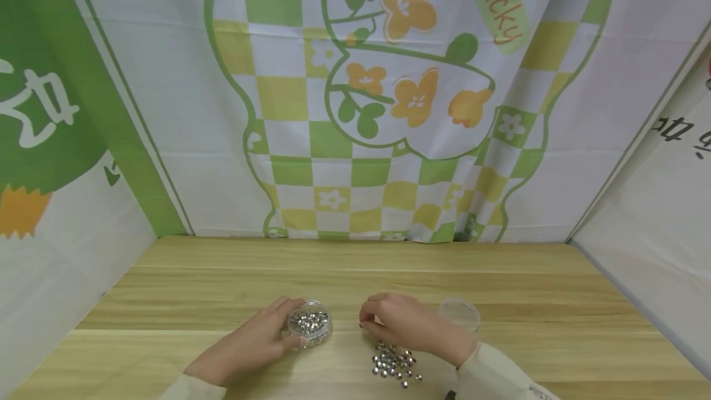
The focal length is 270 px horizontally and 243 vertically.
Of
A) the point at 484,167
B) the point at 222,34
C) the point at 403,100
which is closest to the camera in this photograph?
the point at 222,34

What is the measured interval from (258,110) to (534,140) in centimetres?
48.9

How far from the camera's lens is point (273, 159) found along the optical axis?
487 mm

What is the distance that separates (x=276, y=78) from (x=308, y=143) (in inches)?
4.62

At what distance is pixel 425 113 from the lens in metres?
0.465

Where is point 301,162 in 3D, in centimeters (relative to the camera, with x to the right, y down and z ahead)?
(-11.3, -7.4, 48.9)

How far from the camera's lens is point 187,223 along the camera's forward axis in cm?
61.7

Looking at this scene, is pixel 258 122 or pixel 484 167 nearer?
pixel 258 122

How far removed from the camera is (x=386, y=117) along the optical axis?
17.78 inches

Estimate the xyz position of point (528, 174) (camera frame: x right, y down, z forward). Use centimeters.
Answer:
(33.4, -5.6, 55.3)

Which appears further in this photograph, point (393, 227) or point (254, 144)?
point (393, 227)

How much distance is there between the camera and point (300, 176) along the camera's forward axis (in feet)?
1.670

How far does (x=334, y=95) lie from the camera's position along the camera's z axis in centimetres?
43.2

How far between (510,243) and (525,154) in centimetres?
27.7

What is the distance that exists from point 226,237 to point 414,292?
0.451 meters

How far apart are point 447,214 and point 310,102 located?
379 millimetres

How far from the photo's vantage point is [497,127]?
53.8cm

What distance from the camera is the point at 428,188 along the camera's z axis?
55.7 cm

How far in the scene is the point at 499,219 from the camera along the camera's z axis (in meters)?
0.619

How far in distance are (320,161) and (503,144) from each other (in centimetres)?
35.6

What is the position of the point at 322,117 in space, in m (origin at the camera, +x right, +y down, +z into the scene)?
(-0.068, -0.149, 0.445)

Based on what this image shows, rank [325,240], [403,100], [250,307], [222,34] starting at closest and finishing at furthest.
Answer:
1. [222,34]
2. [403,100]
3. [250,307]
4. [325,240]

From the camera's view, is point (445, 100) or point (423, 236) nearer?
point (445, 100)
